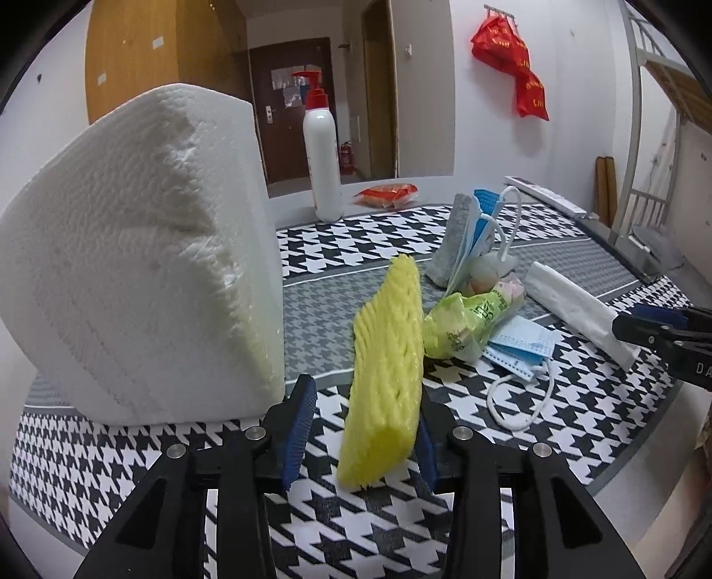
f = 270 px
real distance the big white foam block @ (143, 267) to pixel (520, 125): 171 centimetres
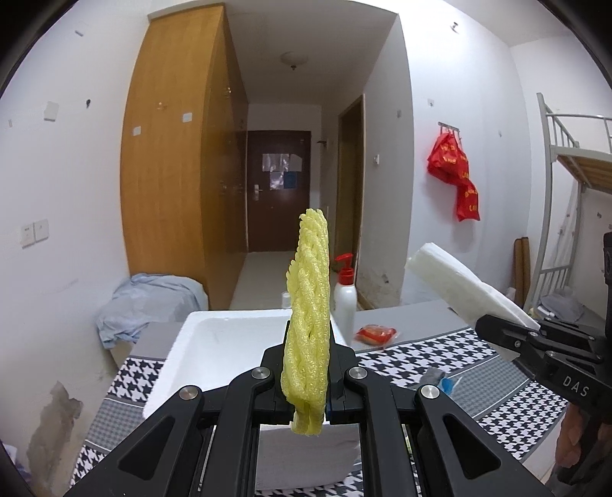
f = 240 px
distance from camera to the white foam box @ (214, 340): 27 centimetres
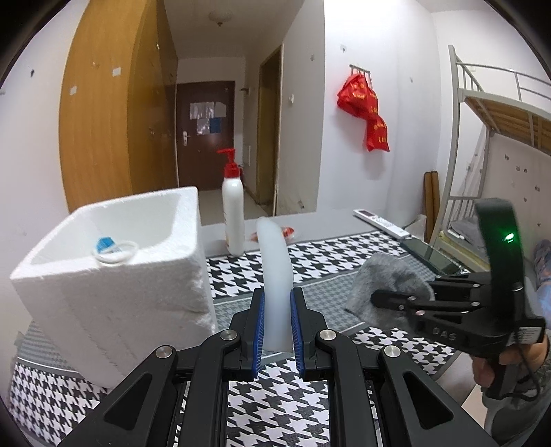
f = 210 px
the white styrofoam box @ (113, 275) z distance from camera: 9 centimetres
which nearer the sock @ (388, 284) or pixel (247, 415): Pixel (247, 415)
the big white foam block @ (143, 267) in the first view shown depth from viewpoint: 7 centimetres
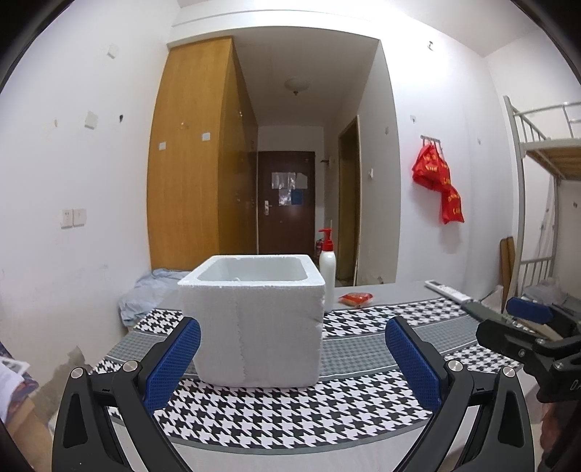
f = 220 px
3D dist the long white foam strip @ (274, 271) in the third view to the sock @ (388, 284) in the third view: 14 centimetres
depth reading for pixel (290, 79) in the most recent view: 207 centimetres
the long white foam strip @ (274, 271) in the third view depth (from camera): 13 centimetres
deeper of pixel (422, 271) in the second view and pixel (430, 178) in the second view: Pixel (430, 178) in the second view
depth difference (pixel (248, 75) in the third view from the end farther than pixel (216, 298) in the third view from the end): 53 centimetres
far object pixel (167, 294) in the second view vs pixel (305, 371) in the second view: Pixel (167, 294) in the second view
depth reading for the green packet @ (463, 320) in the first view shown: 14 centimetres
